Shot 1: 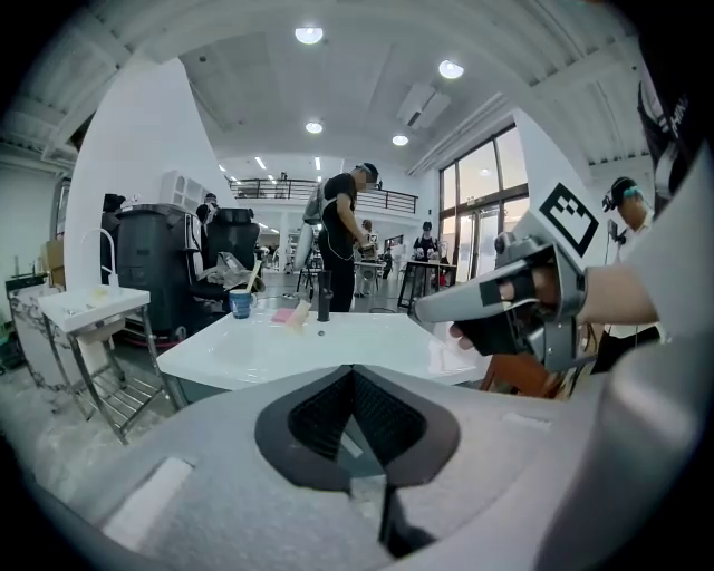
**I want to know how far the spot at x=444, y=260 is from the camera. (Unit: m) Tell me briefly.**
The camera is 5.08 m from the spot at x=444, y=260.

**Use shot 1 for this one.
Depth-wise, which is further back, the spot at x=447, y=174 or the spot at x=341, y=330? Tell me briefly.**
The spot at x=447, y=174, by depth.

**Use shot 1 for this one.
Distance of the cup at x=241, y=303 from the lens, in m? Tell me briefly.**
Roughly 0.50 m from the viewpoint.

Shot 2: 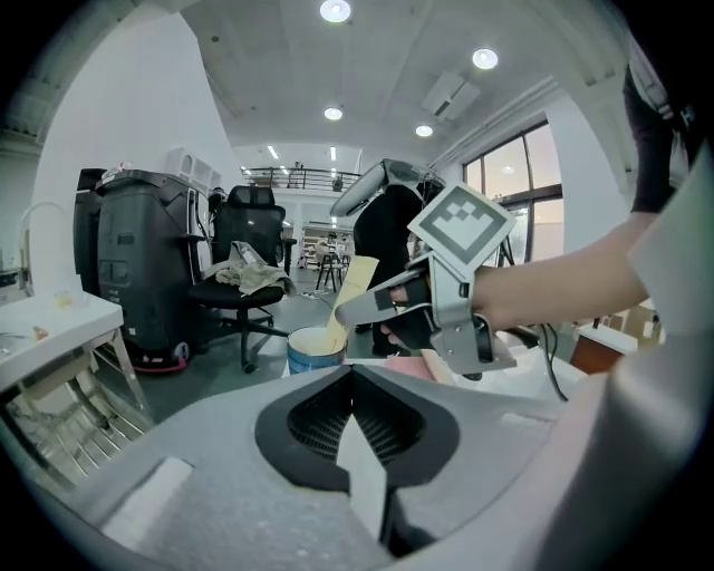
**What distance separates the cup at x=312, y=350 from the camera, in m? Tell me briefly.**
The depth is 0.18 m.

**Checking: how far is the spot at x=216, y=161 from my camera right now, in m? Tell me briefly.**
About 2.02 m.

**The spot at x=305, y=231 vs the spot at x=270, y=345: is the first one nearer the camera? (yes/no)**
no

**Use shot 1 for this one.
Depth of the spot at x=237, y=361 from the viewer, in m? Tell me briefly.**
I'd estimate 0.30 m.

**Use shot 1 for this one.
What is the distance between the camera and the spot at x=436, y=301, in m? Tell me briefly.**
Estimated at 0.14 m.

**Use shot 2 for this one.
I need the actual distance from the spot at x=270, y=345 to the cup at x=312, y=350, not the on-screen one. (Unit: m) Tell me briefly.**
Estimated: 1.11 m.

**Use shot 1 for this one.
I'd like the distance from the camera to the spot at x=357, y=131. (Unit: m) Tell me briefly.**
4.74 m from the camera.

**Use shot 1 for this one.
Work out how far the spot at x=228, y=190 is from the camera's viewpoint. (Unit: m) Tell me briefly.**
3.22 m, roughly.

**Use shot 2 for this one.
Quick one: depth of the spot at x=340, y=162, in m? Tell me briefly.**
I'd say 6.16 m.

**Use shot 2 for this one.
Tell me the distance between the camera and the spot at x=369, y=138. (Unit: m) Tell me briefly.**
The depth is 4.98 m.

